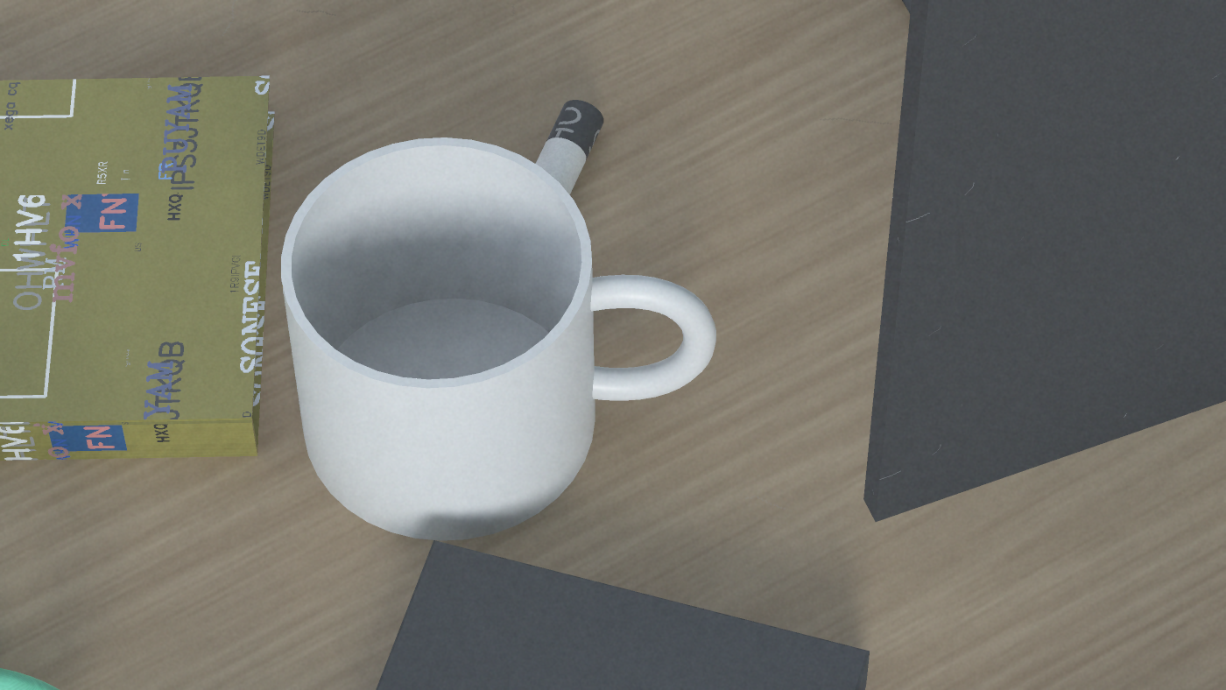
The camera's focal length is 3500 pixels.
Pixel (968, 195) has a depth from the camera of 33 inches.
From the lens, pixel (469, 170) is about 41 inches away.
The distance from the camera to the mug at (454, 305) is 43 inches.
The distance from the camera to pixel (468, 478) minus the distance to pixel (1117, 73) comes out to 8 inches.
The range from the camera to pixel (299, 611) is 41 inches.
